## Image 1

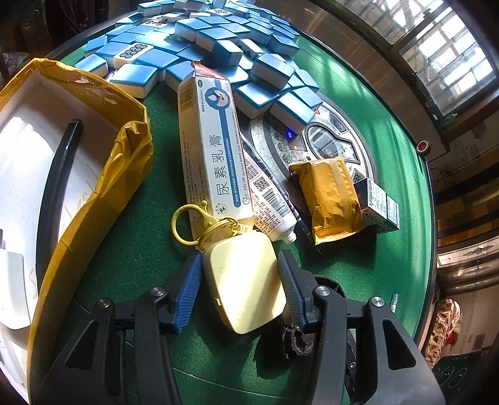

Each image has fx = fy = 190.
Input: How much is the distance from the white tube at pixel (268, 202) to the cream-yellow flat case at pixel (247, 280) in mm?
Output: 58
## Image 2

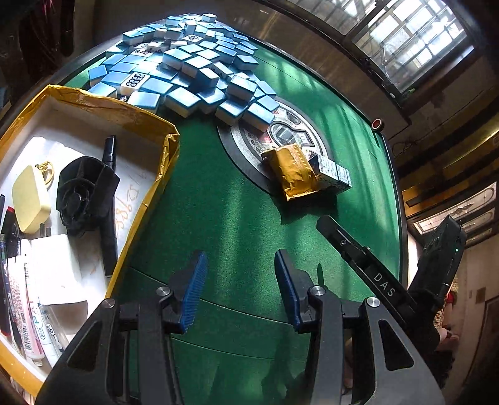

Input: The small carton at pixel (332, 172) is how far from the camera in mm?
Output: 258
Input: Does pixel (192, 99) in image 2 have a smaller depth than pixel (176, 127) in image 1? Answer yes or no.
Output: No
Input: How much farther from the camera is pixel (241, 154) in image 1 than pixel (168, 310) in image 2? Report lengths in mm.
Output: 63
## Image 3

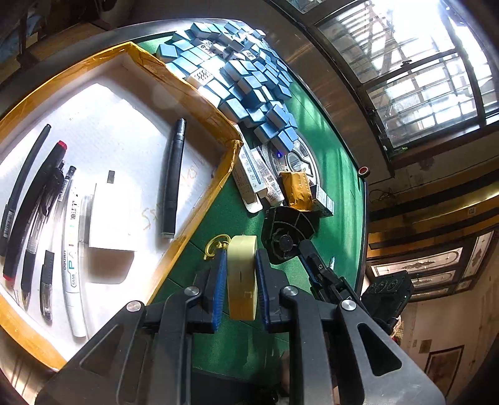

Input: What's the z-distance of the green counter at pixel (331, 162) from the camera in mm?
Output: 525
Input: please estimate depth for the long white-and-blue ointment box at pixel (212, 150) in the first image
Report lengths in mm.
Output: 122
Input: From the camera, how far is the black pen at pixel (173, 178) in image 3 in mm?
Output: 190
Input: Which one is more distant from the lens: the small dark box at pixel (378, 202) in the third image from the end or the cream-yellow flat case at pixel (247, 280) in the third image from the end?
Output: small dark box
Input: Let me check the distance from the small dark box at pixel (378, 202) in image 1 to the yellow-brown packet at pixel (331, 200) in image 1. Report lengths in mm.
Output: 65
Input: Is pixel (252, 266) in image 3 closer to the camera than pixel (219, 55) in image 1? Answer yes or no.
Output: Yes
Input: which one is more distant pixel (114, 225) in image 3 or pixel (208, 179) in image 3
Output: pixel (208, 179) in image 3
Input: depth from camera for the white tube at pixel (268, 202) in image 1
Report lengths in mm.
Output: 138
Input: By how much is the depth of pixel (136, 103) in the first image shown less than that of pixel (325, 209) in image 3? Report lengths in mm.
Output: 273
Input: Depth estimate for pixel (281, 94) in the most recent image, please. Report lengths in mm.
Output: 374
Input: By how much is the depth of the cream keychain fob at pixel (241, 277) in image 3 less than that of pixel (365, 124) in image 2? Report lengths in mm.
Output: 411
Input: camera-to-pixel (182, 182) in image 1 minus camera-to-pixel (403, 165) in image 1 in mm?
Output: -163
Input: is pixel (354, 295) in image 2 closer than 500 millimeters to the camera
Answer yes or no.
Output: Yes
